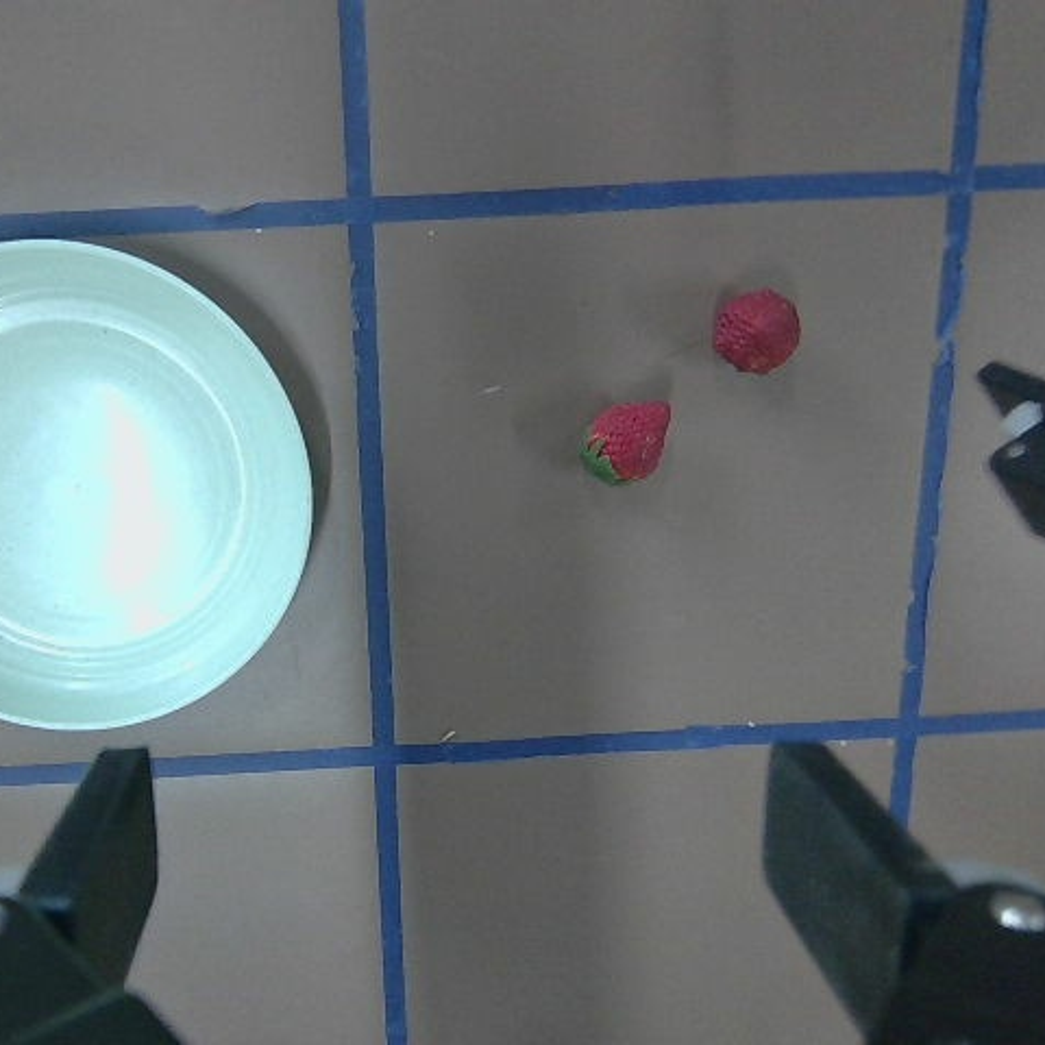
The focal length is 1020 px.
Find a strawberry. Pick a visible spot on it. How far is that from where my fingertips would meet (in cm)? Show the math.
Where the fingertips would meet: at (458, 766), depth ≈ 15.9 cm
Strawberry: at (621, 451), depth ≈ 40.4 cm
Forward = object depth - fingertip depth = 40.4 - 15.9 = 24.5 cm
Right of the fingertips ≈ 8.2 cm
Down from the fingertips ≈ -6.5 cm
Total distance = sqrt(forward^2 + right^2 + down^2) = sqrt(24.5^2 + 8.2^2 + (-6.5)^2) = 26.6 cm
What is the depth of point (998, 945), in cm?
9.4
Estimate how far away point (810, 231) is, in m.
0.409
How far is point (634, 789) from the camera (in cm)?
47.7
